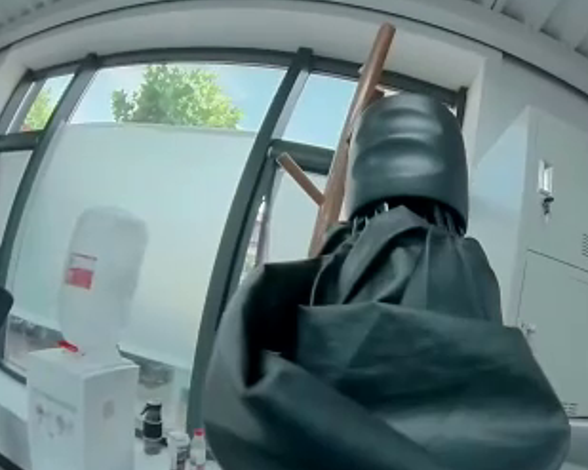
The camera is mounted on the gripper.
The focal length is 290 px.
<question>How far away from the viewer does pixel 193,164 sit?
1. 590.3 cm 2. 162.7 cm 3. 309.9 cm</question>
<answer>2. 162.7 cm</answer>
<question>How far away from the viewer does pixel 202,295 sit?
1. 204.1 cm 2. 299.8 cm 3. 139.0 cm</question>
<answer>3. 139.0 cm</answer>
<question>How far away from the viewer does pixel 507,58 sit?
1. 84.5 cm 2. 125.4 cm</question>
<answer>2. 125.4 cm</answer>
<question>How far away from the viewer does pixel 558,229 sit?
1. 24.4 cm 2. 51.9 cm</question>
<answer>2. 51.9 cm</answer>
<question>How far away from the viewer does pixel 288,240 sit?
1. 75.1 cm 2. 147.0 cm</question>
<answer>2. 147.0 cm</answer>
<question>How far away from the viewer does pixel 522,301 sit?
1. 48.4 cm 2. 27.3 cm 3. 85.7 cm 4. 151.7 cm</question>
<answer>1. 48.4 cm</answer>
